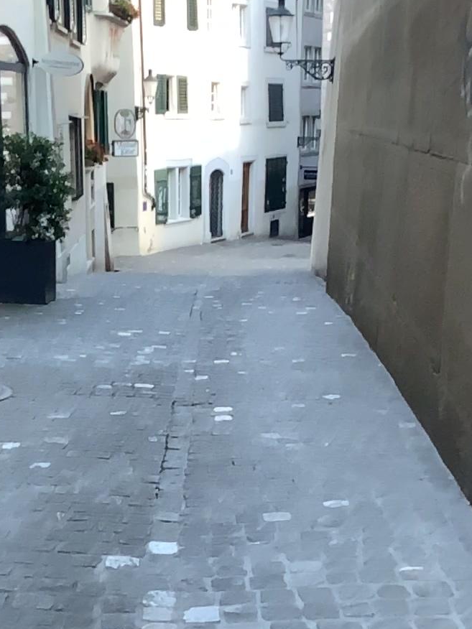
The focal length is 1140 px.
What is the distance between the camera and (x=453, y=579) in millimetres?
3311

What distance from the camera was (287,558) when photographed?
11.5 ft

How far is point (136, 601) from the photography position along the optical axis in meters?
3.16

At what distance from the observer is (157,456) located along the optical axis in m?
4.72
